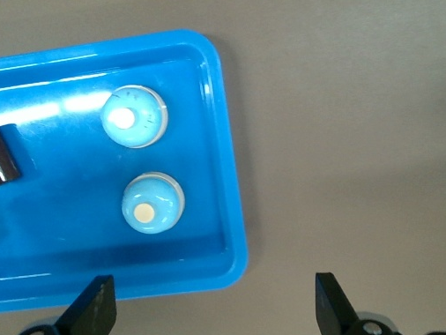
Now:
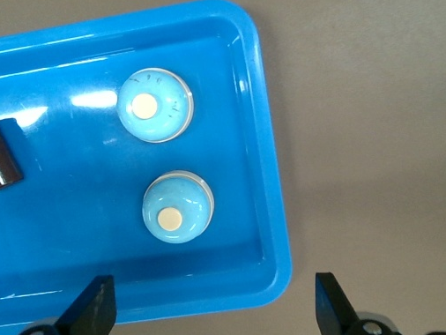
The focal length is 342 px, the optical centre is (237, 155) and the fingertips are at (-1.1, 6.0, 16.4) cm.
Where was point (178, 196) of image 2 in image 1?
[152, 194]
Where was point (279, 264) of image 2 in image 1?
[237, 253]
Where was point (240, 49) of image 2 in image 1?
[205, 72]
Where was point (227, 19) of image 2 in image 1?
[194, 47]
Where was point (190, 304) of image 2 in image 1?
[164, 286]
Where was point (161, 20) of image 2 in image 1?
[139, 47]
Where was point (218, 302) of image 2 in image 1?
[185, 284]
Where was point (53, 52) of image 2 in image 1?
[48, 70]
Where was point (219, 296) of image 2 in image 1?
[187, 279]
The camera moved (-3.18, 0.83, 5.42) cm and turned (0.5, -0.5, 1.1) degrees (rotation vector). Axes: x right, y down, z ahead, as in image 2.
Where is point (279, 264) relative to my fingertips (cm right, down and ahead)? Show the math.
Same point in image 1: (237, 253)
Lens distortion: small
Corrected for the turn = (237, 253) rotated by (-0.5, 0.5, -1.1) degrees = (242, 256)
Parallax in x = 242 - 279 = -37 px
Pixels from centre = 242 - 237 = 5 px
Depth = (focal length * move right - pixels from centre * move ahead) / parallax = (342 * (-3.18) - 5 * 5.42) / (-37) = (-1087.56 - 27.1) / (-37) = -1114.66 / (-37) = 30.1 cm
Right of the camera = (x - centre x) * depth / focal length = (279 - 237) * 30.1 / 342 = 3.7 cm
Down from the camera = (y - centre y) * depth / focal length = (264 - 155) * 30.1 / 342 = 9.6 cm
From the fingertips = (right, down, depth) - fingertips = (3.7, 9.6, 30.1) - (-1.1, 6.0, 16.4) = (4.8, 3.6, 13.7) cm
Would closing now pinch that exact spot? no
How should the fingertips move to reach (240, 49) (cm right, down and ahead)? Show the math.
Same point in image 1: (205, 72)
Lens distortion: small
Corrected for the turn = (205, 72) rotated by (-0.5, 0.5, -1.1) degrees = (207, 76)
Parallax in x = 207 - 240 = -33 px
Pixels from centre = 207 - 237 = -30 px
Depth = (focal length * move right - pixels from centre * move ahead) / parallax = (342 * (-3.18) - (-30) * 5.42) / (-33) = (-1087.56 - (-162.6)) / (-33) = -924.96 / (-33) = 28.0 cm
Right of the camera = (x - centre x) * depth / focal length = (240 - 237) * 28.0 / 342 = 0.2 cm
Down from the camera = (y - centre y) * depth / focal length = (49 - 155) * 28.0 / 342 = -8.7 cm
From the fingertips = (right, down, depth) - fingertips = (0.2, -8.7, 28.0) - (-1.1, 6.0, 16.4) = (1.3, -14.7, 11.6) cm
Would closing now pinch that exact spot? no
